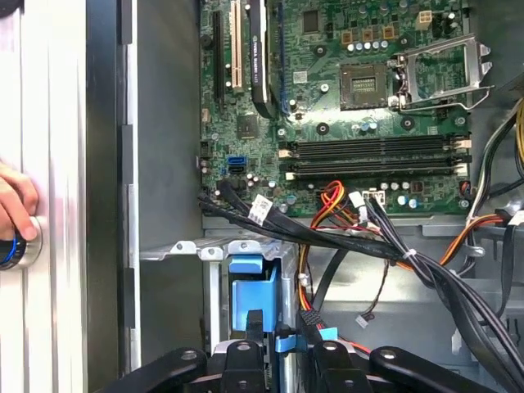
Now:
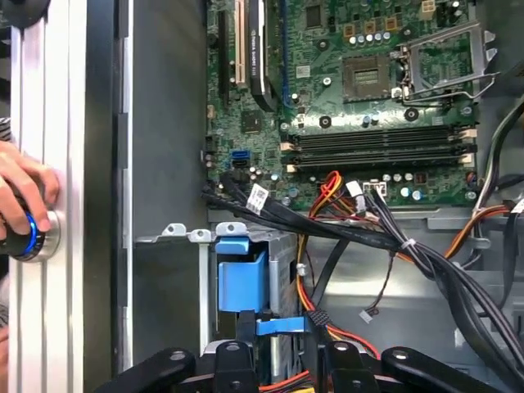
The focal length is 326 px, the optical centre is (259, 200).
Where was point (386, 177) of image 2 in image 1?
[383, 185]
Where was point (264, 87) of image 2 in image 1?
[266, 94]
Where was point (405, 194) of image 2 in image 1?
[402, 202]
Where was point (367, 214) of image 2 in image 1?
[368, 224]
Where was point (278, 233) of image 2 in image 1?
[281, 244]
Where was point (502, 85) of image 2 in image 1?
[495, 98]
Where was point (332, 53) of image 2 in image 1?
[330, 59]
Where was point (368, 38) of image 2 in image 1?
[366, 46]
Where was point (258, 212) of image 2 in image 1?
[260, 223]
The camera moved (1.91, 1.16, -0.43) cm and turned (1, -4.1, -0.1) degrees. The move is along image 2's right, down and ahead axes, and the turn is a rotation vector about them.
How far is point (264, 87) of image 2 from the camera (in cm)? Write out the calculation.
In image 1: (266, 94)
Lens distortion: small
With the camera's turn undone = (266, 94) rotated by (-1, 4.1, 0.1) degrees = (289, 100)
Disparity in x = 289 − 264 = 25 px
Pixels from centre = 289 − 259 = 30 px
Depth = (focal length × move right − pixels from centre × move ahead) / disparity = (326 × 1.91 − 30 × (-0.43)) / 25 = (622.66 − (-12.9)) / 25 = 635.56 / 25 = 25.4 cm
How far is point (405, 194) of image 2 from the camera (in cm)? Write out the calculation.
In image 1: (402, 202)
Lens distortion: small
With the camera's turn undone = (402, 202) rotated by (-1, 4.1, 0.1) degrees = (431, 208)
Disparity in x = 431 − 405 = 26 px
Pixels from centre = 431 − 259 = 172 px
Depth = (focal length × move right − pixels from centre × move ahead) / disparity = (326 × 1.91 − 172 × (-0.43)) / 26 = (622.66 − (-73.96)) / 26 = 696.62 / 26 = 26.8 cm
